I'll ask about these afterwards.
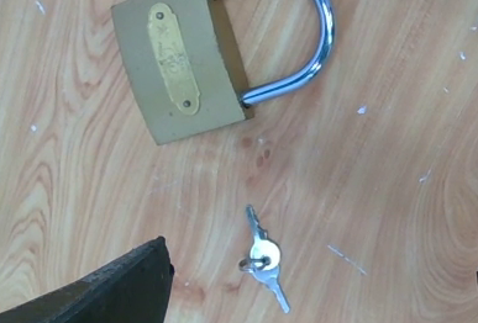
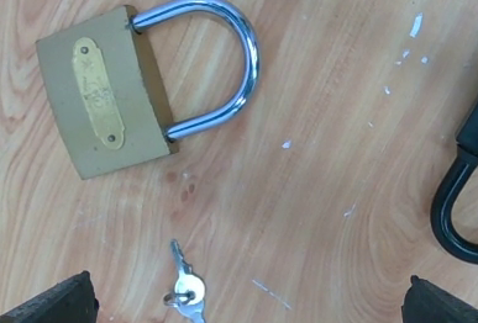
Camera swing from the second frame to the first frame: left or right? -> Left.
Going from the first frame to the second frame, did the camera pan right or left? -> Right.
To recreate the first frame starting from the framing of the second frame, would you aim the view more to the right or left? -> Left.
